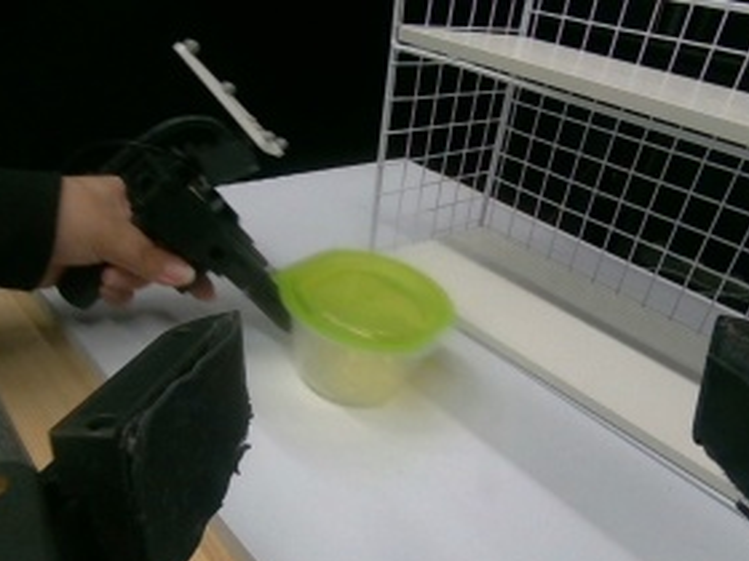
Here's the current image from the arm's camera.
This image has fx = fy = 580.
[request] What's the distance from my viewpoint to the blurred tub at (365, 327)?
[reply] 0.339 m
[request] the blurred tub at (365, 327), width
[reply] 0.099 m
